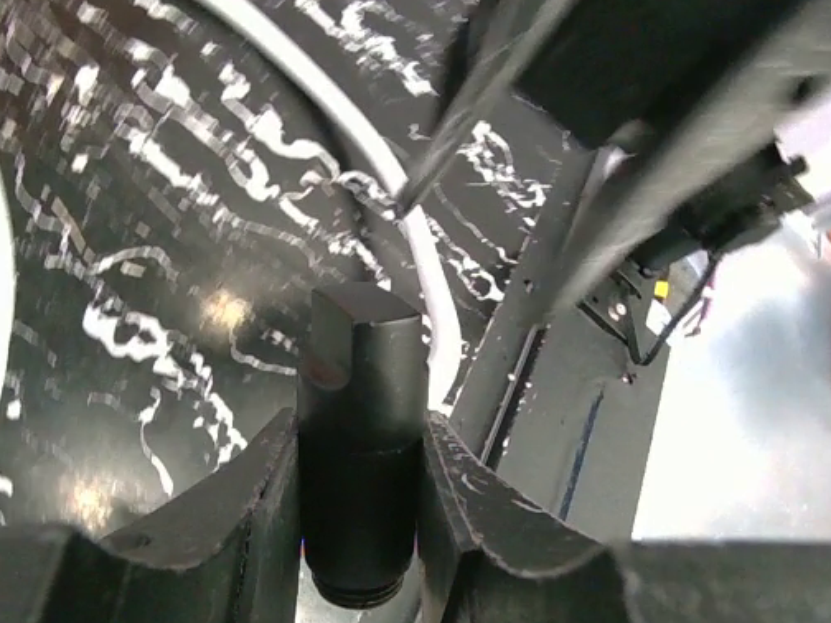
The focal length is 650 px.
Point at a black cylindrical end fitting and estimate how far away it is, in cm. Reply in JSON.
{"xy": [361, 371], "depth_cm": 11.1}
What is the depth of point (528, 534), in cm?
8.0
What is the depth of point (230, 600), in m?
0.062
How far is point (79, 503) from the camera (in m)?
0.285
